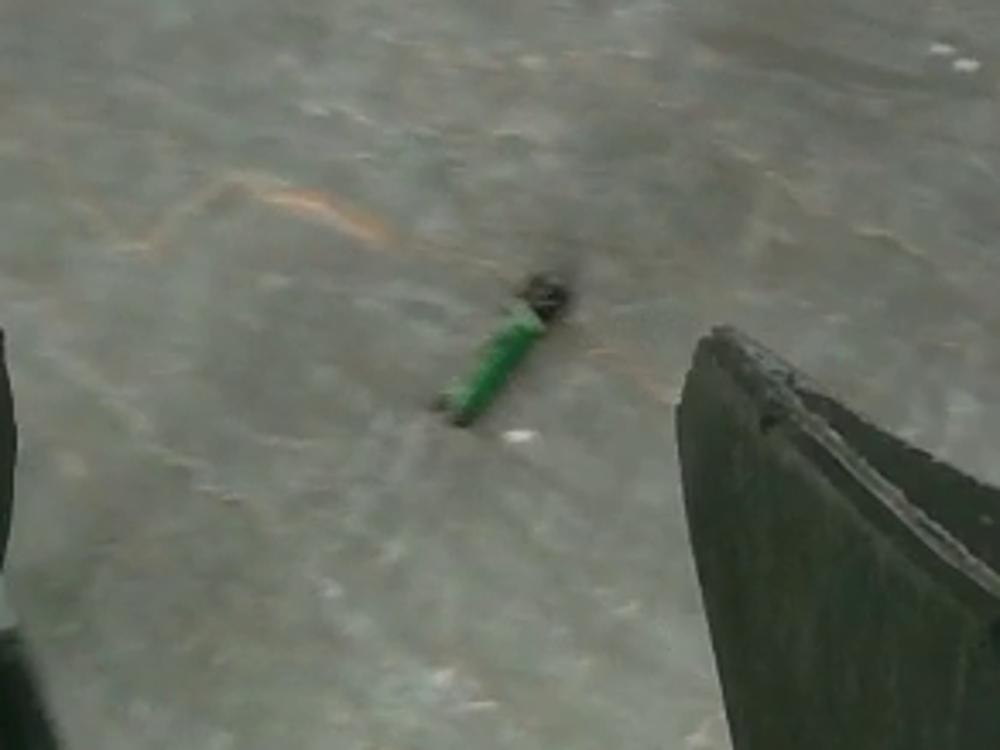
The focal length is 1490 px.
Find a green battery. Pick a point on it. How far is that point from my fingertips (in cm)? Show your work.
Where the fingertips would meet: pixel (346, 357), depth ≈ 15.0 cm
Green battery: pixel (546, 296), depth ≈ 36.4 cm
Forward = object depth - fingertip depth = 36.4 - 15.0 = 21.4 cm
Right of the fingertips ≈ 4.7 cm
Down from the fingertips ≈ 0.9 cm
Distance = √(forward² + right² + down²) = √(21.4² + 4.7² + 0.9²) = 21.9 cm
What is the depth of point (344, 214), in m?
0.43
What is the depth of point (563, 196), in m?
0.38
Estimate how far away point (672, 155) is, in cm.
36.1
